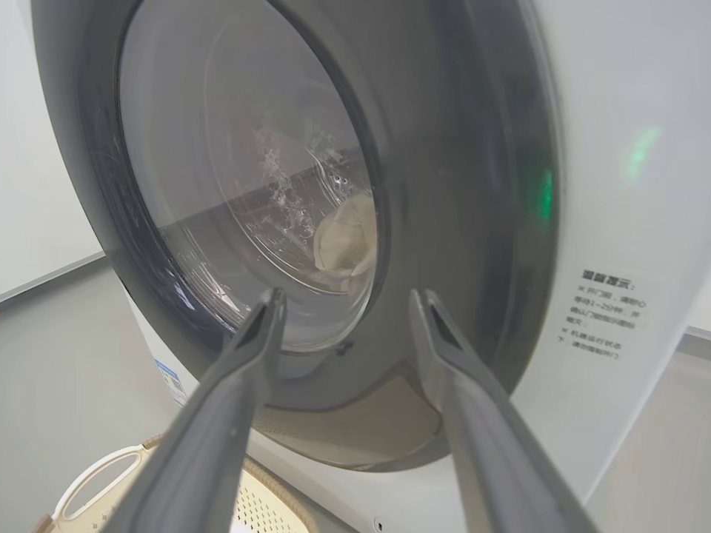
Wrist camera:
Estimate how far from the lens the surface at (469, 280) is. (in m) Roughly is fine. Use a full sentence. The distance from the camera to the surface at (469, 280) is 0.17 meters.
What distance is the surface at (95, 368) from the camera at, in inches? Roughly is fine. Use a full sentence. The camera sees the surface at (95, 368) at a depth of 29 inches.
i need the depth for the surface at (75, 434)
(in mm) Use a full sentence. Looking through the camera, the surface at (75, 434) is about 582 millimeters away.
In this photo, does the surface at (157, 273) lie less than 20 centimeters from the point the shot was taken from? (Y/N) N
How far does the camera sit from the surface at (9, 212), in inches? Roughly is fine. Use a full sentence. The surface at (9, 212) has a depth from the camera of 30 inches.
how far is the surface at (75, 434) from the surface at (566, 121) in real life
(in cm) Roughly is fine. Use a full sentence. The estimated distance from the surface at (75, 434) to the surface at (566, 121) is 80 centimeters.
